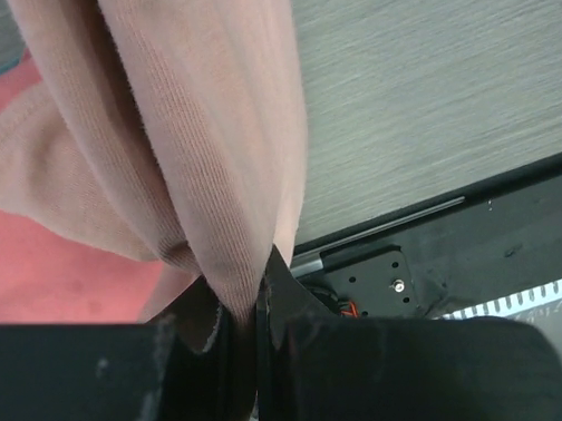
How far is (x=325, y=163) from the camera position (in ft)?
1.193

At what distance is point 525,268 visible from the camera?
0.412 meters

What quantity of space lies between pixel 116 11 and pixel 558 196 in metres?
0.406

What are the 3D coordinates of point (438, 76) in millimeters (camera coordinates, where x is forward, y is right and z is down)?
(342, 123, -105)

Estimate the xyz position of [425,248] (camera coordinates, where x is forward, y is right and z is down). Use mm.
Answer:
(398, 128, 34)

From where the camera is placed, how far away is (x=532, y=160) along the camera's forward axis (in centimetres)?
37.5

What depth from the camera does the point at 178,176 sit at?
0.096 meters

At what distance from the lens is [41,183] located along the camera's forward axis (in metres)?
0.277

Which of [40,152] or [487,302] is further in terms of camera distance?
[487,302]

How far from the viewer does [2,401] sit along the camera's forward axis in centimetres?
3.0

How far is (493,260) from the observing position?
40.6 centimetres

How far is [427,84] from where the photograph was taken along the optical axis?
1.129ft

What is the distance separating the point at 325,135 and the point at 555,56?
18.8 centimetres

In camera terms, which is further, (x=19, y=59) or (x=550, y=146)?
(x=550, y=146)

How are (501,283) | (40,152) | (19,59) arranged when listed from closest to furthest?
1. (40,152)
2. (19,59)
3. (501,283)

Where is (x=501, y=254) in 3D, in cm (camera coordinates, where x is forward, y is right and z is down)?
(40.5, 19.8, 3.9)

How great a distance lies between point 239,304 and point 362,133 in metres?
0.287

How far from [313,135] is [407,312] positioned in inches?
7.58

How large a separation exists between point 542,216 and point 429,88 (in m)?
0.158

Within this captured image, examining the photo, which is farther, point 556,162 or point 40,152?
point 556,162

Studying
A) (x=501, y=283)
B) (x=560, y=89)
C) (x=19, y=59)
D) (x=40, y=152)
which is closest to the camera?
(x=40, y=152)

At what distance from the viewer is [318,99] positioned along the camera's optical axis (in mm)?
342

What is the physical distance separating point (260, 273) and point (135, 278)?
23.9cm
